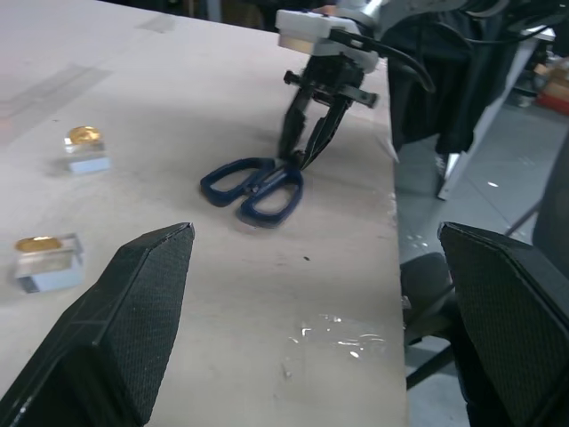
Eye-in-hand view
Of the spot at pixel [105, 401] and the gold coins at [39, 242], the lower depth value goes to the spot at pixel [105, 401].
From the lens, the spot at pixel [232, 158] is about 33 cm away.
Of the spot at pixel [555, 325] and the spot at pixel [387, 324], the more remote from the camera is the spot at pixel [387, 324].
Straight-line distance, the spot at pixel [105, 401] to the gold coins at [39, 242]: 18 cm.
